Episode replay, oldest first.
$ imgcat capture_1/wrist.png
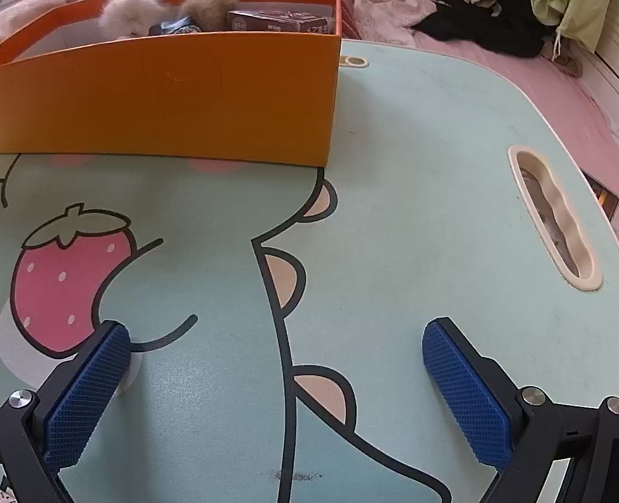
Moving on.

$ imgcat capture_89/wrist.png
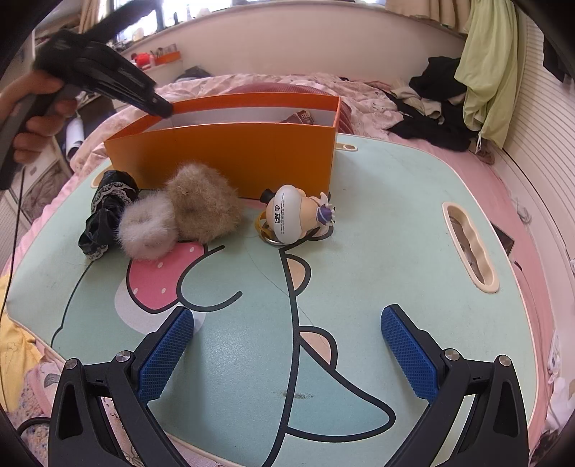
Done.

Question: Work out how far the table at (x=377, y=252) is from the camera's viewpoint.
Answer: 5.7 inches

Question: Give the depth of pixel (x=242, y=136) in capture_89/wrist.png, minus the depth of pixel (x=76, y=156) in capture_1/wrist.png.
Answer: -1.1 inches

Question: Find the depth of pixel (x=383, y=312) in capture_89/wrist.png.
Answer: 4.2 inches

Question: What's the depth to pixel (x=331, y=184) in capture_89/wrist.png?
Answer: 7.8 inches

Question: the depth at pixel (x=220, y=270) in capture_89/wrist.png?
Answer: 5.4 inches

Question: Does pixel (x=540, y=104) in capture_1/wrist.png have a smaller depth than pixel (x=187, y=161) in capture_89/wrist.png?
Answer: no

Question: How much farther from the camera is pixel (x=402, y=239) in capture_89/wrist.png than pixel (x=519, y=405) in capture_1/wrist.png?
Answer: 3.4 inches

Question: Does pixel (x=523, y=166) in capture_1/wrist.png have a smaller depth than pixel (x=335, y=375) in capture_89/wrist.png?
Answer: no

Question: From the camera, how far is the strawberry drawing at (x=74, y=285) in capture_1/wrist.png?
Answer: 4.7 inches

